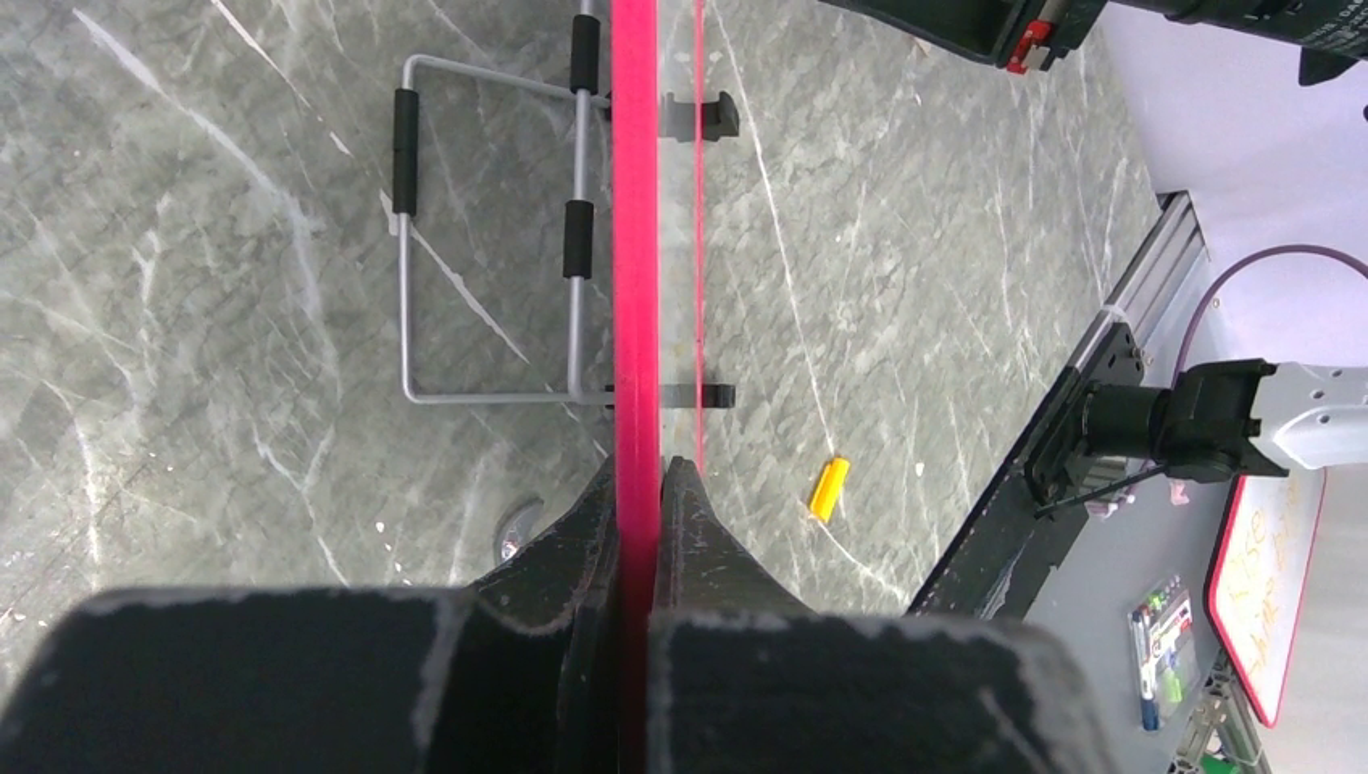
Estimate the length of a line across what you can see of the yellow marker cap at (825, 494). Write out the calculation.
Physical size ≈ 4.1 cm
Edge pixels: (816, 516), (841, 459)
Size in the image = √((841 − 816)² + (516 − 459)²) = 62 px
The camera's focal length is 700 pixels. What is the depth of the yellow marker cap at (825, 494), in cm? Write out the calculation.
Distance from the camera = focal length × physical size / size in the image = 700 × 4.1 / 62 = 46.3 cm
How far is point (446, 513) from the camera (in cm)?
32.7
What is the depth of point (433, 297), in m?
0.32
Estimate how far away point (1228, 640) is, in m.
0.77
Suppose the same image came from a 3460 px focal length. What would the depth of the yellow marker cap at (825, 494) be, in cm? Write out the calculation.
Distance from the camera = focal length × physical size / size in the image = 3460 × 4.1 / 62 = 228.8 cm
